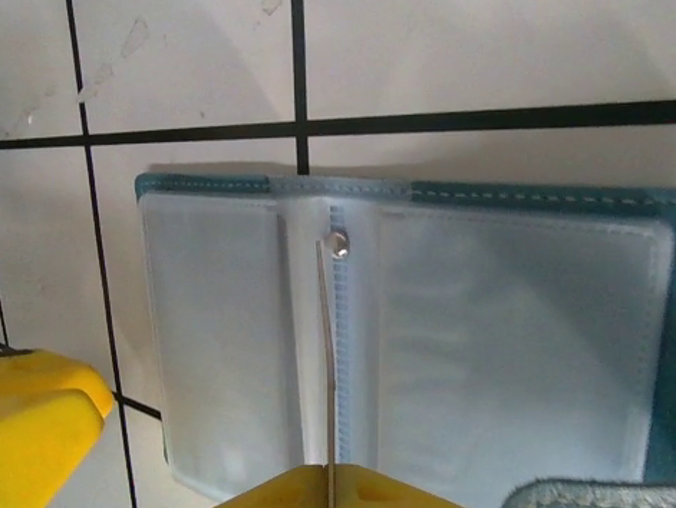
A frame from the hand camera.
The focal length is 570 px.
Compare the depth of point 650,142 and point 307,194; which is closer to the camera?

point 650,142

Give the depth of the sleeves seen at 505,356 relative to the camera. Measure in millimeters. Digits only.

112

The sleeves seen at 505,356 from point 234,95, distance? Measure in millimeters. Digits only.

97

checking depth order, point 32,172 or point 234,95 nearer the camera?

point 234,95

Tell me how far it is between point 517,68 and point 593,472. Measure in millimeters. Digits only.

78

